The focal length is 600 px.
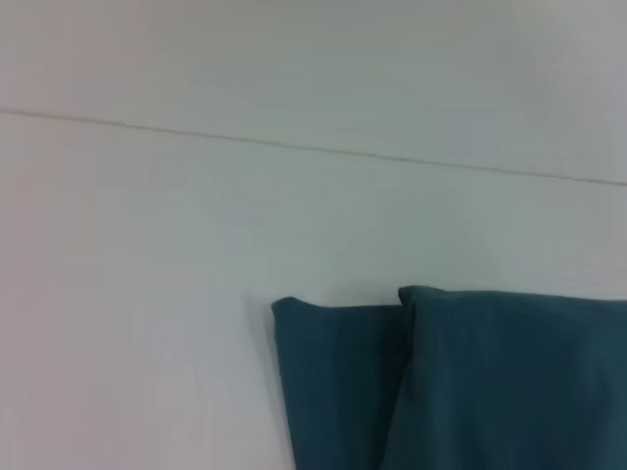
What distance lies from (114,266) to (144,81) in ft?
0.489

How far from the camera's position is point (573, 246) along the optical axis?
390mm

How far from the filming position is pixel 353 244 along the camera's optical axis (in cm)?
33.6

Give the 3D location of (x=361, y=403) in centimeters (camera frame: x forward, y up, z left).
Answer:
(26.7, -7.4, -2.5)

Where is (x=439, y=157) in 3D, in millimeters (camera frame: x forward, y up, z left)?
(414, 57, -92)

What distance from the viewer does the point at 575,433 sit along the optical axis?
25.9 cm

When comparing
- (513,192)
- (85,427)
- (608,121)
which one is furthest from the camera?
(608,121)

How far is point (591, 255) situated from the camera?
389 mm

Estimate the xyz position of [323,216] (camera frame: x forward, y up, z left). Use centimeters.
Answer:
(34.4, 1.3, -1.0)

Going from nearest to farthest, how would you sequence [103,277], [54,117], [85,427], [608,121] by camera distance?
[85,427] < [103,277] < [54,117] < [608,121]

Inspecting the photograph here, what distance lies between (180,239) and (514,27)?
451mm

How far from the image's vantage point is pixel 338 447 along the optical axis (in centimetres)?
25.1

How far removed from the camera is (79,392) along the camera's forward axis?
0.238 metres

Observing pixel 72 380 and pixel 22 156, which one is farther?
pixel 22 156

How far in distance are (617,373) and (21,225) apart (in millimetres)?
287

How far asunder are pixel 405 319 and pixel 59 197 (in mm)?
181

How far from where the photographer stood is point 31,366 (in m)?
0.239

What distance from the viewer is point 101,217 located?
0.977 ft

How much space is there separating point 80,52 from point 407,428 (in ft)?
0.982

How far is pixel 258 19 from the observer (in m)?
0.468

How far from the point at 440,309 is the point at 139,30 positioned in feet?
0.934

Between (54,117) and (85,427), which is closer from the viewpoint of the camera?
(85,427)

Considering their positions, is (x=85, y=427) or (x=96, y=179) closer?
(x=85, y=427)
